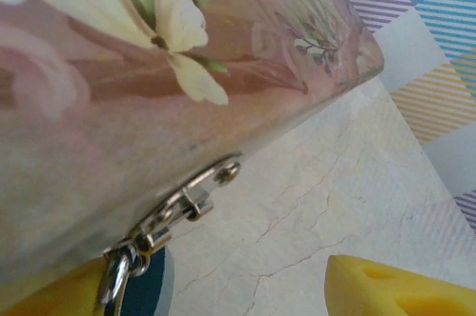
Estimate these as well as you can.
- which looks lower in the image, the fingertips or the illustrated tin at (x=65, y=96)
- The fingertips.
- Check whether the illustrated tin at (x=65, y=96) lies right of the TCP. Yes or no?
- No.
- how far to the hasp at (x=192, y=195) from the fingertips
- 3.3 centimeters.
